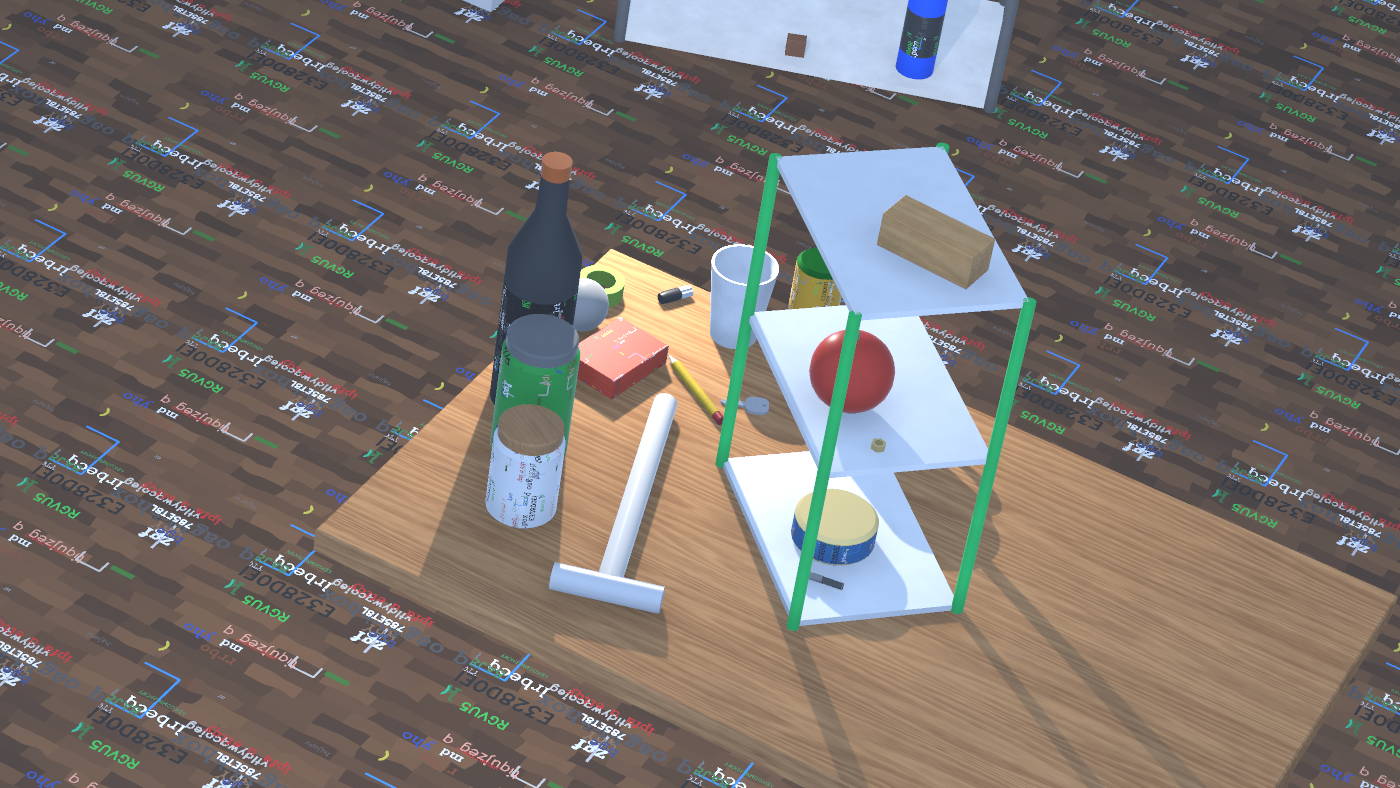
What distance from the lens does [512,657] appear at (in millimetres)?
4753

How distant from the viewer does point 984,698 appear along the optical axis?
143.03 inches

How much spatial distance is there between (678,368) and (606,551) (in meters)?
0.323

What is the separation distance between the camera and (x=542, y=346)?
12.217 feet

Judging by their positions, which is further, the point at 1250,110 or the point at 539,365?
the point at 1250,110

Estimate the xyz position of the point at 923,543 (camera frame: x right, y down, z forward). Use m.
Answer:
(0.225, 0.151, 3.789)

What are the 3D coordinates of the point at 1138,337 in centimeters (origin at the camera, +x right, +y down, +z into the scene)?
(63.6, -8.2, 545.4)

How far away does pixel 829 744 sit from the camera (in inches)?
139.94

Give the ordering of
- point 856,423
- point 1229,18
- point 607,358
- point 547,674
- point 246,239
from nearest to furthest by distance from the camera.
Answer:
point 856,423, point 607,358, point 547,674, point 246,239, point 1229,18

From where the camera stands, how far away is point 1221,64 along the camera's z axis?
19.865ft

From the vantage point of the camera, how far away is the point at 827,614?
12.095 ft

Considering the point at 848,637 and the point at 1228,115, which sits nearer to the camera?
the point at 848,637

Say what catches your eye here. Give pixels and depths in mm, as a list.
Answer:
- box (619,357): 3930 mm
- block (935,242): 3481 mm

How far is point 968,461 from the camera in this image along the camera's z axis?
3.599m

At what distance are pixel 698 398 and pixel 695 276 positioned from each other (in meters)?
1.511

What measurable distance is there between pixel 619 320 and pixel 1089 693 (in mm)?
674

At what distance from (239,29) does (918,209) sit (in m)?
2.457

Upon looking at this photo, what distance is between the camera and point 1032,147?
5.798 meters
